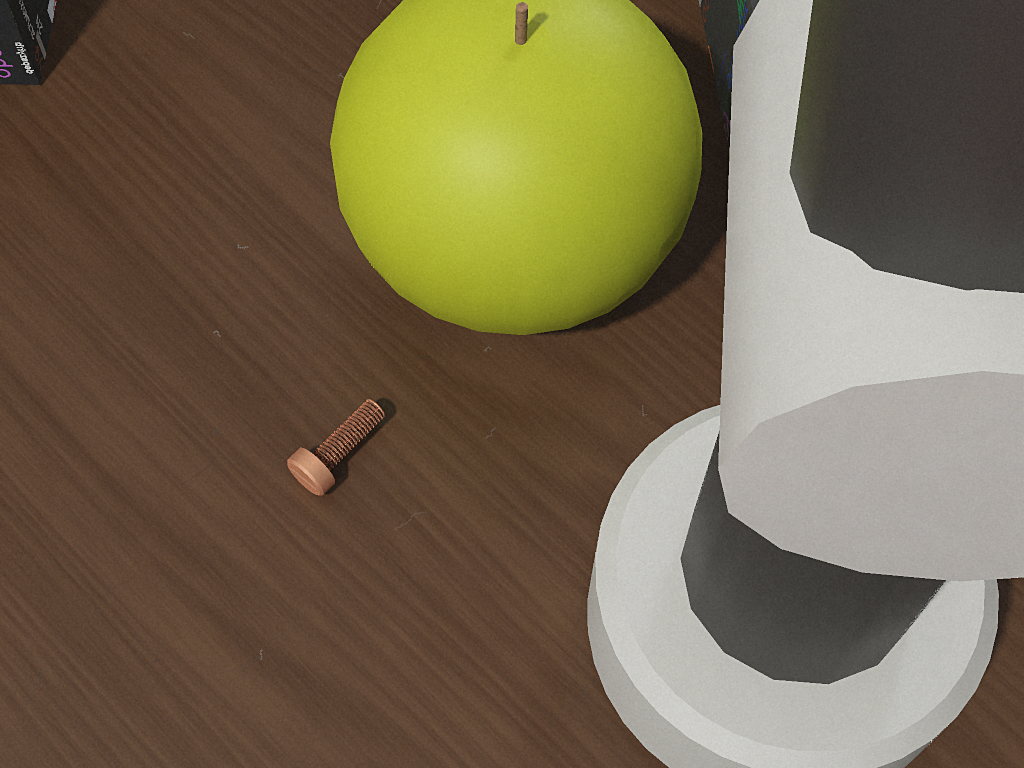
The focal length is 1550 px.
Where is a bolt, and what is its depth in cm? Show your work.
Pixel: (333, 449)
Opposite edges: (300, 482), (377, 405)
Apparent size = √((377 - 300)² + (482 - 405)²) = 109 px
Actual size ≈ 2.5 cm
Distance = focal length × actual size / apparent size = 1550 × 2.5 / 109 = 35.6 cm
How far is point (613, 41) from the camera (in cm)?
32.6
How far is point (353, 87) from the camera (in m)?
0.336
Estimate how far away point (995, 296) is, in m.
0.172
